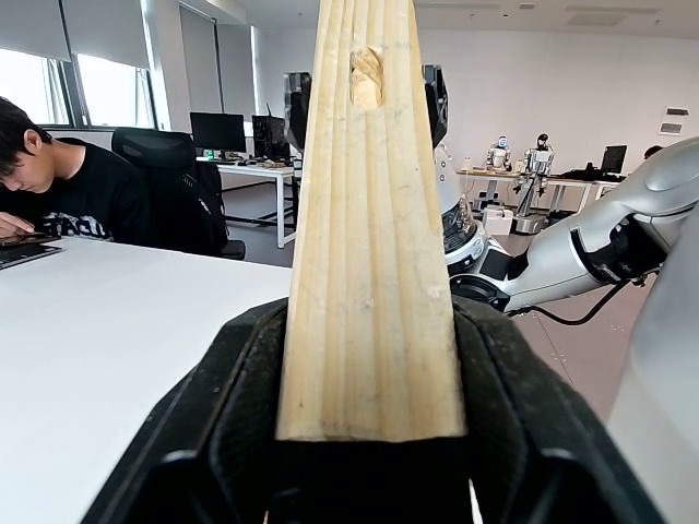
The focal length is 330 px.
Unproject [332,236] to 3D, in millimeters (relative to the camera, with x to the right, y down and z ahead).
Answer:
(-7, -12, 83)

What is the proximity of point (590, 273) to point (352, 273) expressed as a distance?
308 mm

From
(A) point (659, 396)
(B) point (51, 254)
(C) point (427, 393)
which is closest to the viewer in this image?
(C) point (427, 393)

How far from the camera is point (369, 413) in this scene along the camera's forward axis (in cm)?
6.4

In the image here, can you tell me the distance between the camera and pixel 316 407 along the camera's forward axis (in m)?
0.07

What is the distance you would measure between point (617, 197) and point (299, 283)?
12.82 inches

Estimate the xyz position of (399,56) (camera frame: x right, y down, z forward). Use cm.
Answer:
(1.3, -7.4, 10.9)

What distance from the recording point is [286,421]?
6.5cm

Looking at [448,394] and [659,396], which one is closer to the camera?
[448,394]

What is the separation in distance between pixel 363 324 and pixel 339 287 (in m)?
0.01

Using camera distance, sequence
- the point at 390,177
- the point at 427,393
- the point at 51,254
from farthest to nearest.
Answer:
the point at 51,254 → the point at 390,177 → the point at 427,393

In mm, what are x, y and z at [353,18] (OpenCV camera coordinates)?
(-2, -95, 119)

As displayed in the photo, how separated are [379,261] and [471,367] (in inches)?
1.21

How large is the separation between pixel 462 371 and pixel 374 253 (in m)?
0.03

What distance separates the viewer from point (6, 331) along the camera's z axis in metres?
0.47

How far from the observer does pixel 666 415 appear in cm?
22.1

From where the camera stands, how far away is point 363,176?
9.1 cm

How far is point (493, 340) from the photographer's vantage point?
0.06m

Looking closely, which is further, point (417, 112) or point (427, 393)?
point (417, 112)

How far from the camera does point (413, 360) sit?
2.65 inches

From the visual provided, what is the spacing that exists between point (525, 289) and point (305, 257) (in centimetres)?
30.9

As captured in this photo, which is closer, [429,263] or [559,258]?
[429,263]

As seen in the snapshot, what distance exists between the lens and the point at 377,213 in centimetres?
8.5
